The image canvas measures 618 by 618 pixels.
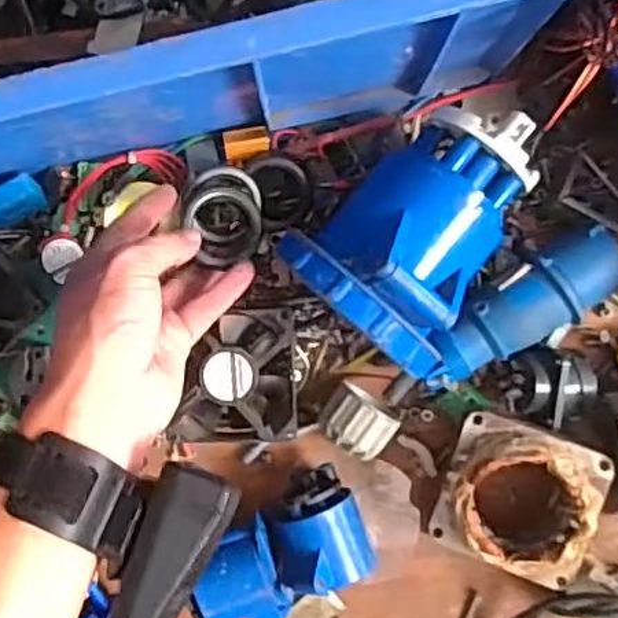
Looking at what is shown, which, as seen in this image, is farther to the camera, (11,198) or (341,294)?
(11,198)

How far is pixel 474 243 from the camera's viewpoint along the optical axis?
41.8 centimetres

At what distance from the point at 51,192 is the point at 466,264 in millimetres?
255

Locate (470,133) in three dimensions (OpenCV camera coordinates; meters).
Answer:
(0.081, -0.092, 0.410)

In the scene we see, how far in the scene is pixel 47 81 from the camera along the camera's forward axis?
309 millimetres

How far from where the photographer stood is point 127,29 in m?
0.452

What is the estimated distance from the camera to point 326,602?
0.509m

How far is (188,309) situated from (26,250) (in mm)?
130

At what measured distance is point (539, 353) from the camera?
0.462 meters

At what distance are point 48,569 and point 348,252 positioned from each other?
0.670 ft

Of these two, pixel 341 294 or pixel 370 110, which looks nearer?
pixel 341 294

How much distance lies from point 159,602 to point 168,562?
0.050ft

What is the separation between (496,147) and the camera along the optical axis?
409mm

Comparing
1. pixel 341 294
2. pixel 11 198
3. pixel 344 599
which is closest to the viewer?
pixel 341 294

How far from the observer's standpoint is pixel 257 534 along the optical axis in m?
0.462

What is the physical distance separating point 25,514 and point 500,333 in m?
0.280

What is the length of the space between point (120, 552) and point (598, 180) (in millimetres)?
356

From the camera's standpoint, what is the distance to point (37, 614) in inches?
12.00

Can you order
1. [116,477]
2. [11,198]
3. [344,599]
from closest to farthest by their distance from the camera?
[116,477] → [11,198] → [344,599]

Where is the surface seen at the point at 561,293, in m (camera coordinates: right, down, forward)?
(0.137, -0.011, 0.458)

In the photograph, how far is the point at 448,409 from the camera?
494 mm

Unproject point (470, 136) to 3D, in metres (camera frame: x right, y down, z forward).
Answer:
(0.081, -0.091, 0.413)
